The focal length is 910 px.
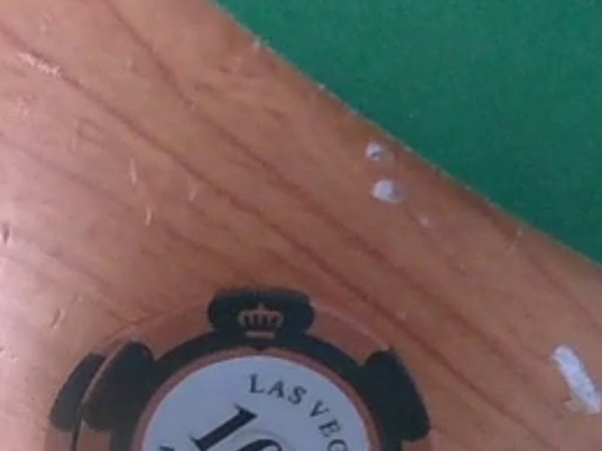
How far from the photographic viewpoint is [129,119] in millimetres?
111

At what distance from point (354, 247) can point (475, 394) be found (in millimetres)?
25

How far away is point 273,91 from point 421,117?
0.018m

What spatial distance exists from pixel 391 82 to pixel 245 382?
0.039 m

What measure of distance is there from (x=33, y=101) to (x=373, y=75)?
0.041 meters

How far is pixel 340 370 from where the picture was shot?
99 millimetres

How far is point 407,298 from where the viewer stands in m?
0.116

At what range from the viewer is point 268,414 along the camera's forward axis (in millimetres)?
99

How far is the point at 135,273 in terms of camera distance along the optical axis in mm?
114

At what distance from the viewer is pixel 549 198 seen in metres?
0.111

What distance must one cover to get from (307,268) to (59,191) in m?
0.032

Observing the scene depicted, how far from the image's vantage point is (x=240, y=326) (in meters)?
0.097

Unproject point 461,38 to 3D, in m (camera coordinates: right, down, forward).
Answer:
(0.019, -0.022, 0.108)

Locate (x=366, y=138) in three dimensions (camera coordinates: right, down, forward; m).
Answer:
(0.008, -0.011, 0.112)

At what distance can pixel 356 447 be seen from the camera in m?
0.100

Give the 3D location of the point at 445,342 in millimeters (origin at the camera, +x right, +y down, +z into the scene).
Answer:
(18, 15, 117)

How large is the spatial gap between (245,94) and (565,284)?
47 millimetres

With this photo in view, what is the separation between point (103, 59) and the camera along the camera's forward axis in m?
0.109
